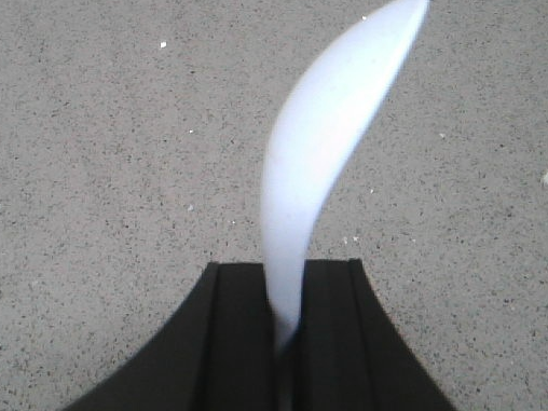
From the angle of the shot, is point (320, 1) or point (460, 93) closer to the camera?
point (460, 93)

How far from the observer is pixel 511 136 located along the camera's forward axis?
451mm

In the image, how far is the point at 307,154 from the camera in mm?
91

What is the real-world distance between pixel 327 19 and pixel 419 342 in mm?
319

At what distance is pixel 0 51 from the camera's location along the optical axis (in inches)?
19.66

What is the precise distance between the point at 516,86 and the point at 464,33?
0.076 m

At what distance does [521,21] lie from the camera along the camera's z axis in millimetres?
518

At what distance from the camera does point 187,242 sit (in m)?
0.406

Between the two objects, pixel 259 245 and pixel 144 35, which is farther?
pixel 144 35

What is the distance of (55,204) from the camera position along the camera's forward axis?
1.385 feet

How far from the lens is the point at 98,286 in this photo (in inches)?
15.39

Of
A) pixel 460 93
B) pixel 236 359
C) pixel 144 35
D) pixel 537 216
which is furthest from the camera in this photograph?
pixel 144 35

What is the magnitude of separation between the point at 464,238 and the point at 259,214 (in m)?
0.157

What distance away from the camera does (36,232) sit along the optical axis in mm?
411

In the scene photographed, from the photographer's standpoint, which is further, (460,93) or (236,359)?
(460,93)

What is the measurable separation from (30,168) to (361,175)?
0.880 ft

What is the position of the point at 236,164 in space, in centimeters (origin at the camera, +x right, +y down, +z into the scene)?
(-3.1, -3.4, 43.9)

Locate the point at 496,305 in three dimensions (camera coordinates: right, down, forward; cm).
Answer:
(15.7, 7.0, 38.3)

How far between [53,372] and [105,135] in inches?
7.50

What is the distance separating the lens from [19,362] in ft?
1.201

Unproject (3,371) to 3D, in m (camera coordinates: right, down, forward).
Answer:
(-0.176, 0.107, 0.363)

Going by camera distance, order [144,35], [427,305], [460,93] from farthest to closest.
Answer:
[144,35]
[460,93]
[427,305]

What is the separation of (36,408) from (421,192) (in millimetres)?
309
